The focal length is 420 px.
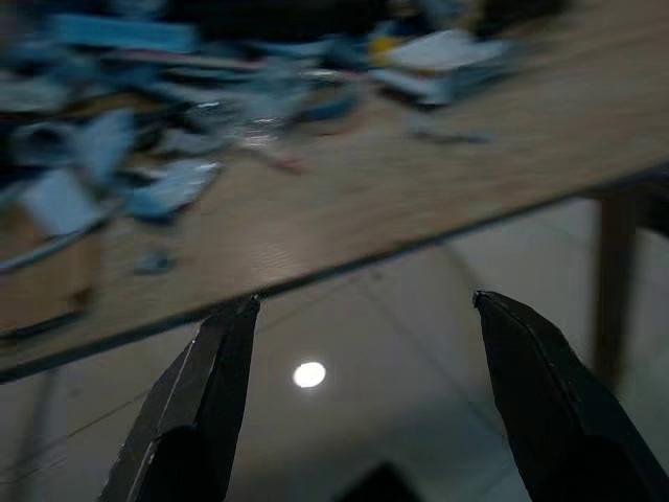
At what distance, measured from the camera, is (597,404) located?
2.78 inches

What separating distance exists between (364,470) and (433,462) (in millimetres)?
138

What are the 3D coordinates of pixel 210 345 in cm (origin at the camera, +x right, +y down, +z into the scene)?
(-2.5, 2.0, 8.2)

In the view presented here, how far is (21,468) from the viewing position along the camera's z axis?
0.927 m

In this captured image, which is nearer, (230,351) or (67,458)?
(230,351)

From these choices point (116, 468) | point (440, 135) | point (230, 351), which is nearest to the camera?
point (116, 468)

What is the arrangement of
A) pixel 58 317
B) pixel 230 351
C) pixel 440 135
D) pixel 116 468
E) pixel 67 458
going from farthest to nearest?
pixel 67 458 → pixel 440 135 → pixel 58 317 → pixel 230 351 → pixel 116 468

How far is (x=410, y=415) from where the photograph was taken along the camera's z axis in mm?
910

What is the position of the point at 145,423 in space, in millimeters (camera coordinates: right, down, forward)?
(-31, 29, 68)

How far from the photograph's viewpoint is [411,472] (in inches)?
32.82

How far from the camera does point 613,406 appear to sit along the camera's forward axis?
71 millimetres

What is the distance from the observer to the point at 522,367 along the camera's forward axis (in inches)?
3.36

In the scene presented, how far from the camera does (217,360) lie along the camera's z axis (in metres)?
0.079

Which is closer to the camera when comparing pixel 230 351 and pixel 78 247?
pixel 230 351

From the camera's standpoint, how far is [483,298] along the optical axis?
0.364 ft

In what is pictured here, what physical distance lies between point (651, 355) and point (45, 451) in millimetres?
1348

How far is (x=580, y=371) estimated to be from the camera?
0.255 ft

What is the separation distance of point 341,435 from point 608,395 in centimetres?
91.1

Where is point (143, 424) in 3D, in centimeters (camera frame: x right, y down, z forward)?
(-3.2, 2.9, 6.8)

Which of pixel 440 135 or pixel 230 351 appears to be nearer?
pixel 230 351

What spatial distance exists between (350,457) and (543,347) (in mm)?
887

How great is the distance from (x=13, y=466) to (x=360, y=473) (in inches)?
30.25
